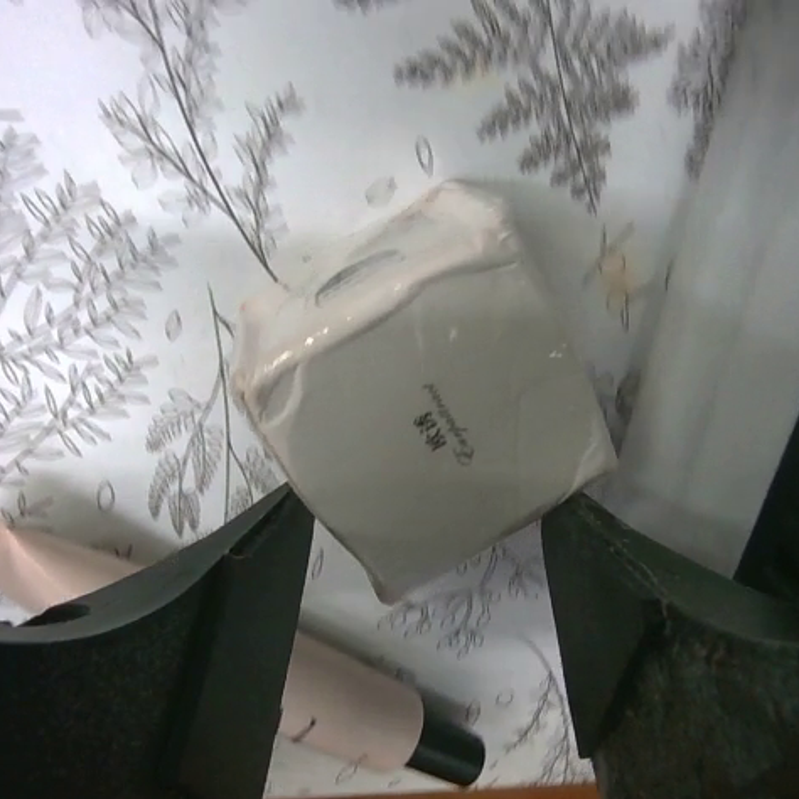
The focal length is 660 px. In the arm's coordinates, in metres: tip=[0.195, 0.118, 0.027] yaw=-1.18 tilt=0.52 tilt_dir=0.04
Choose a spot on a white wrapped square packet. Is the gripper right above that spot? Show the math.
White wrapped square packet: at (422, 405)
Where the gripper would land: (424, 494)
Offset right in the picture ~ -0.005 m
Offset up in the picture ~ 0.031 m
Picture right, in the arm's axes = (cos(yaw), sin(yaw)) = (cos(-1.18), sin(-1.18)) = (0.381, -0.925)
Picture up, in the arm's axes = (-sin(yaw), cos(yaw)) = (0.925, 0.381)
Move = offset right * picture right + offset up * picture up = -0.005 * (0.381, -0.925) + 0.031 * (0.925, 0.381) = (0.027, 0.016) m
Target = tip + move = (0.195, 0.118) + (0.027, 0.016) = (0.222, 0.134) m
Distance to move = sqrt(0.027**2 + 0.016**2) = 0.031 m
Lined up (within 0.02 m)? 0.031 >= 0.02, so no
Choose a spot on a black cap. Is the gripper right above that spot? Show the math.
Black cap: at (449, 750)
Where the gripper would land: (424, 494)
Offset right in the picture ~ 0.009 m
Offset up in the picture ~ -0.094 m
Picture right, in the arm's axes = (cos(yaw), sin(yaw)) = (cos(-1.18), sin(-1.18)) = (0.381, -0.925)
Picture up, in the arm's axes = (-sin(yaw), cos(yaw)) = (0.925, 0.381)
Move = offset right * picture right + offset up * picture up = 0.009 * (0.381, -0.925) + (-0.094) * (0.925, 0.381) = (-0.084, -0.044) m
Target = tip + move = (0.195, 0.118) + (-0.084, -0.044) = (0.111, 0.074) m
Distance to move = sqrt((-0.084)**2 + (-0.044)**2) = 0.095 m
Lined up (within 0.02 m)? 0.095 >= 0.02, so no
